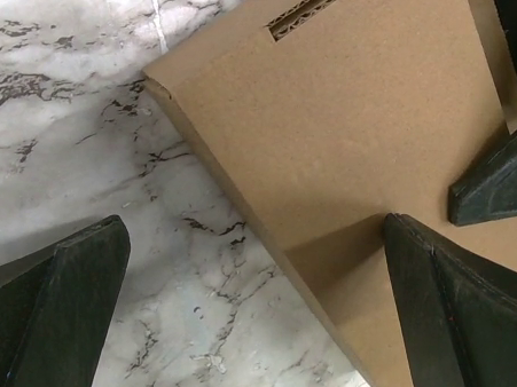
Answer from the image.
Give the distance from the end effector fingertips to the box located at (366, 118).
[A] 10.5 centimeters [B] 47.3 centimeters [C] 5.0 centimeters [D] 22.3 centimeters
[C]
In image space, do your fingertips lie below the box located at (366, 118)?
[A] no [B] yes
[B]
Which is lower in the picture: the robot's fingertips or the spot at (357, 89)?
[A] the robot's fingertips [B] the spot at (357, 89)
[A]
